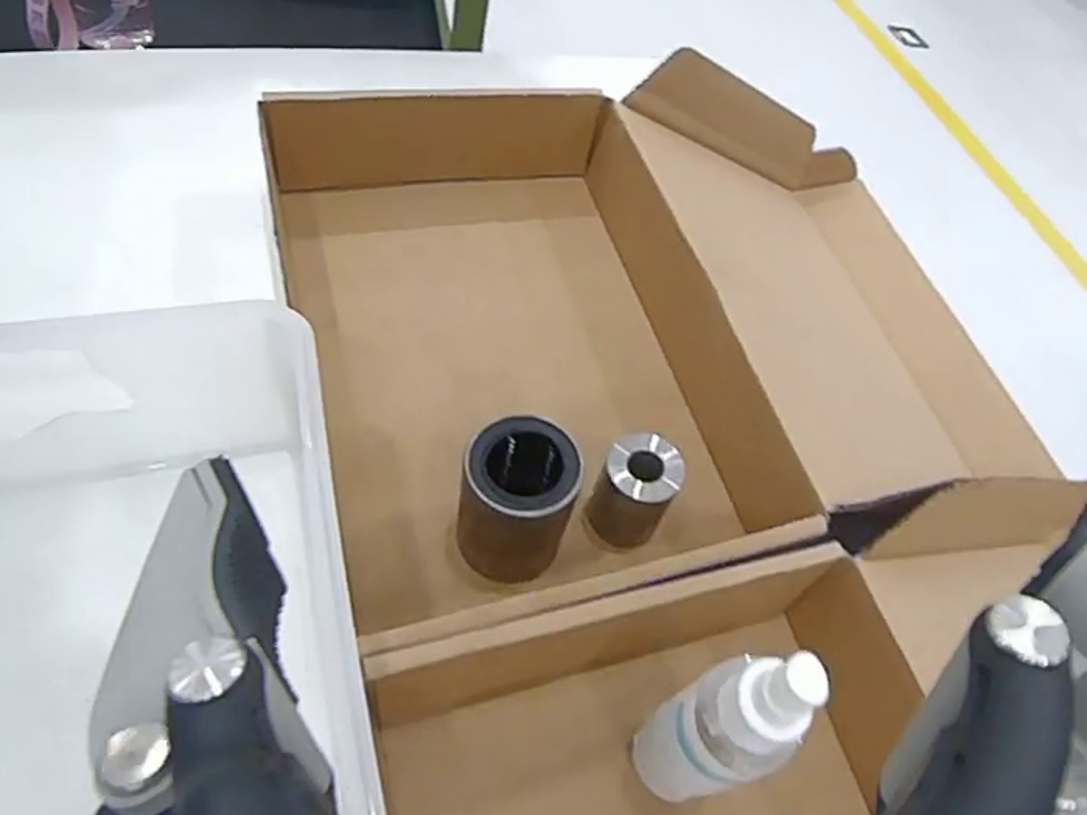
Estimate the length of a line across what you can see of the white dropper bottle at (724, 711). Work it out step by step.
Physical size ≈ 4.3 cm
Opposite edges: (702, 673), (765, 779)
Size in the image = sqrt((765 - 702)^2 + (779 - 673)^2) = 123 px
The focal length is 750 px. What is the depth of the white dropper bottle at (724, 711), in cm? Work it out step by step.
Distance = focal length * physical size / size in the image = 750 * 4.3 / 123 = 26.2 cm
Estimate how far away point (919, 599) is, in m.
0.350
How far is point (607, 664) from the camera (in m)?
0.348
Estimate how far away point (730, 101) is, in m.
0.532
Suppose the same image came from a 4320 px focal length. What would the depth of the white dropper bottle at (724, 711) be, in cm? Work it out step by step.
Distance = focal length * physical size / size in the image = 4320 * 4.3 / 123 = 151.0 cm
